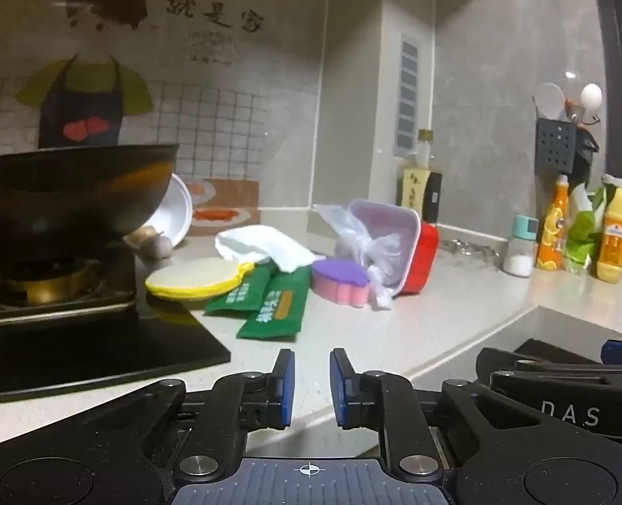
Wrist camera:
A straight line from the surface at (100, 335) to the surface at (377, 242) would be 0.362 m long.
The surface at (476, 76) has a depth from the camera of 0.723 m.
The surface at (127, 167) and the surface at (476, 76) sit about 0.762 m from each other.
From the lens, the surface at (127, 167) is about 0.287 m away.
